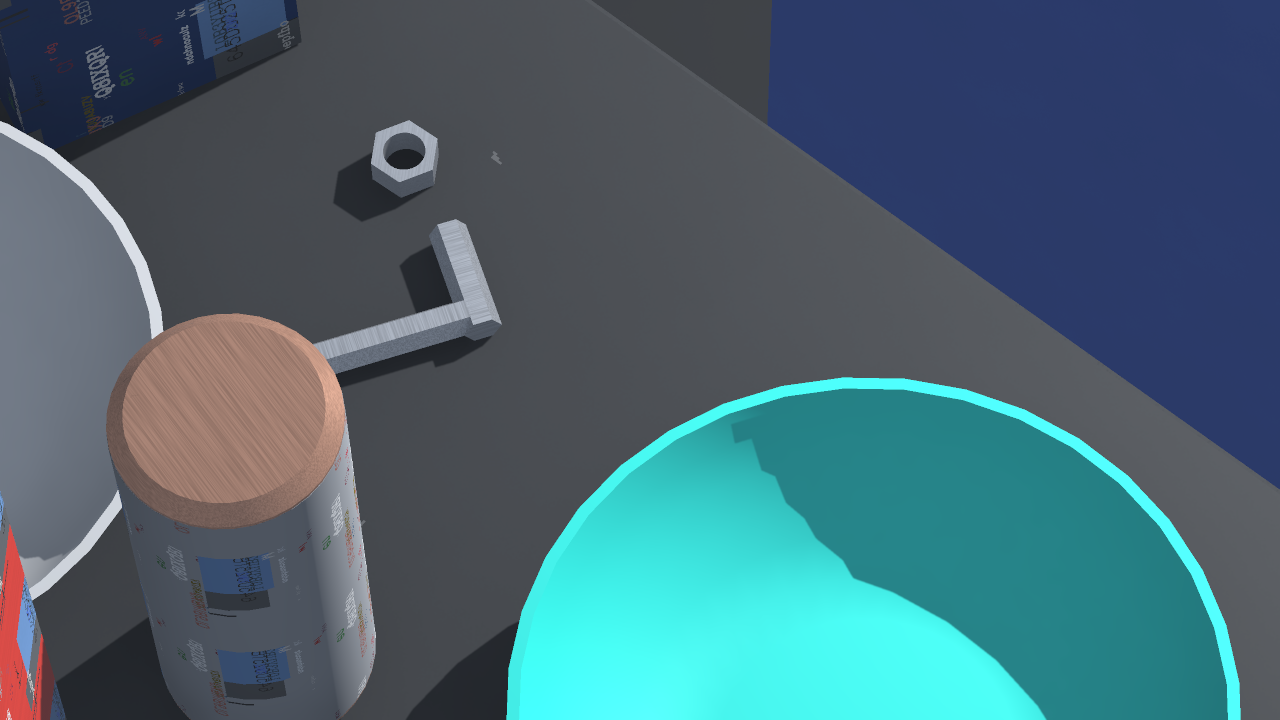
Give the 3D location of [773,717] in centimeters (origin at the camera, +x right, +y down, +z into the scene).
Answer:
(3.2, 8.7, 115.6)

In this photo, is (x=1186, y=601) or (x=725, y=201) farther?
(x=725, y=201)

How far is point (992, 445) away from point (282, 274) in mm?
191

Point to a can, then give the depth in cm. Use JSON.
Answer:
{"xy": [244, 520], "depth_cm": 104.1}

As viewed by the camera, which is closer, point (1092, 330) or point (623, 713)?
point (623, 713)

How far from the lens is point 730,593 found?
3.831 ft

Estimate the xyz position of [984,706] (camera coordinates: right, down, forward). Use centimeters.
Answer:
(8.4, 8.4, 115.7)

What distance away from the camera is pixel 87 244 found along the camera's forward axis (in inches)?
46.84

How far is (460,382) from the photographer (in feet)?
3.94

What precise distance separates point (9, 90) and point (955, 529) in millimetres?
266

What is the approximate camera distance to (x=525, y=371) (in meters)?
1.20

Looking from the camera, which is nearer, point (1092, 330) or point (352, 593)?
point (352, 593)

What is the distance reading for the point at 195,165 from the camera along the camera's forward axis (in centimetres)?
123.1

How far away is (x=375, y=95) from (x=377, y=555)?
13.2 centimetres

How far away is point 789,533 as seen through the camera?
1.17 metres

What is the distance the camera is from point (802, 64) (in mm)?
1878

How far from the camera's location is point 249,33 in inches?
48.47

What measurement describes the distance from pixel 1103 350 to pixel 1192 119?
0.20 meters
